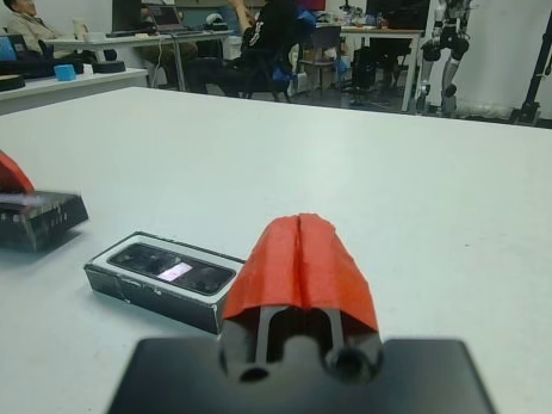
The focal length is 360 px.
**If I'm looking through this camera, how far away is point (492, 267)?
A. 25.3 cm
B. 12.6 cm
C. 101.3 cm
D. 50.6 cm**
A. 25.3 cm

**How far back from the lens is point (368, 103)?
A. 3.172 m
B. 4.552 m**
A. 3.172 m

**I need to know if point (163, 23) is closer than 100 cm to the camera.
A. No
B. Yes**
A. No

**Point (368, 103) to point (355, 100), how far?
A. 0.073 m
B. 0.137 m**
B. 0.137 m

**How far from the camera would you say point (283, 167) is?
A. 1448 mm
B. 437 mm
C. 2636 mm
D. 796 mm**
B. 437 mm

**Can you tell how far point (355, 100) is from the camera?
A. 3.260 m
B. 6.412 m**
A. 3.260 m

